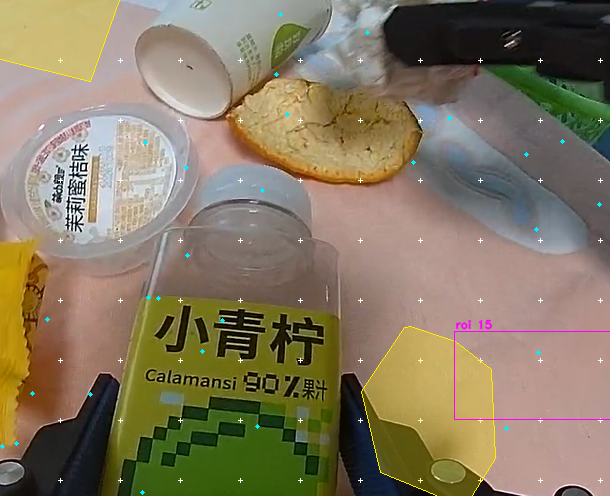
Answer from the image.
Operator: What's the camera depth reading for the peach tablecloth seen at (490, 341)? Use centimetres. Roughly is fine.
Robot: I'd say 16 cm.
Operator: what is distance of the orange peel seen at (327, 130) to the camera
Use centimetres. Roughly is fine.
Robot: About 21 cm from the camera.
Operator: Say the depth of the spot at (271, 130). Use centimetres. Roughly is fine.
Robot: 19 cm from the camera.
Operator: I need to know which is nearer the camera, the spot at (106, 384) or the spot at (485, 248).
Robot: The spot at (106, 384), it seems.
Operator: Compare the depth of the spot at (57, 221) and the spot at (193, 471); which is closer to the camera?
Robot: The spot at (193, 471) sits closer.
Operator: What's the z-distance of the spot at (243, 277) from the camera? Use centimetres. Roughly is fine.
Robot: I'd estimate 12 cm.
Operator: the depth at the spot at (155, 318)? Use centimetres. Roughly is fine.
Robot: I'd estimate 11 cm.
